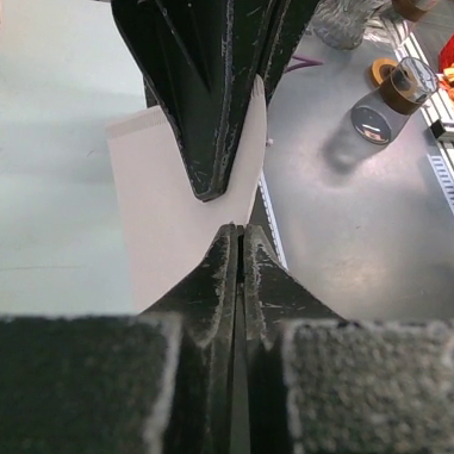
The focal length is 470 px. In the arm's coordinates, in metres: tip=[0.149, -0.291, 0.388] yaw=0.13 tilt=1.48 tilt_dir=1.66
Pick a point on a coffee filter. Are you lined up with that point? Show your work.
Coffee filter: at (160, 211)
Where the gripper would land if it went straight down: (108, 406)
Gap right in the image ≈ -0.019 m (as if seen from straight overhead; perspective puts the point's pixel right of the landing spot)
Gap up in the image ≈ 0.032 m
Image right, in the arm's axes = (cos(yaw), sin(yaw)) = (cos(0.13), sin(0.13)) = (0.992, 0.130)
Image up, in the arm's axes = (-sin(yaw), cos(yaw)) = (-0.130, 0.992)
Move = gap right × image right + gap up × image up = -0.019 × (0.992, 0.130) + 0.032 × (-0.130, 0.992) = (-0.023, 0.029) m
New position = tip + move = (0.149, -0.291) + (-0.023, 0.029) = (0.126, -0.262) m
Length of the move = √((-0.023)² + 0.029²) = 0.037 m
Lined up (within 0.02 m)? 0.037 ≥ 0.02, so no
